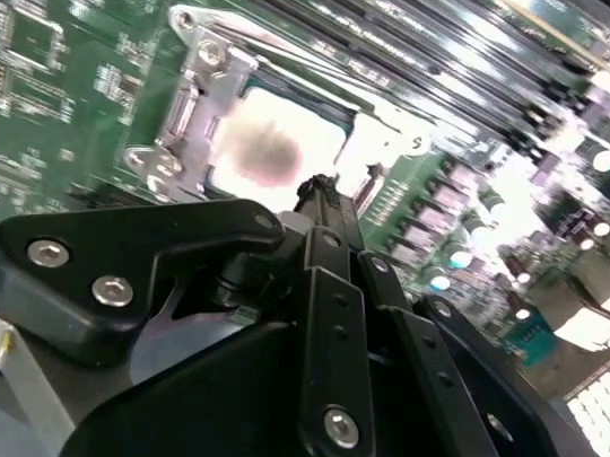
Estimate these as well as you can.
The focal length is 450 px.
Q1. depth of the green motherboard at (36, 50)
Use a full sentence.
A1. Seen from the camera, the green motherboard at (36, 50) lies at a depth of 6.1 in.

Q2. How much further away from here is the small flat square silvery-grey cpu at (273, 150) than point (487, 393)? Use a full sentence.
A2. Along the optical axis, the small flat square silvery-grey cpu at (273, 150) is offset behind point (487, 393) by 2.5 in.

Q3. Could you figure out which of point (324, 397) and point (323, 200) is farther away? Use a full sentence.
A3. For point (324, 397) versus point (323, 200), the deeper object is point (323, 200).

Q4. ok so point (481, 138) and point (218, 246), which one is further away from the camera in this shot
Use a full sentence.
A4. As for point (481, 138) and point (218, 246), the farther away is point (481, 138).

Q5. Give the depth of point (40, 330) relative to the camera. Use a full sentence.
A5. The z-distance from the camera to point (40, 330) is 2.7 in.

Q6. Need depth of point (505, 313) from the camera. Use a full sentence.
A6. Point (505, 313) appears at a camera distance of 8.8 in.

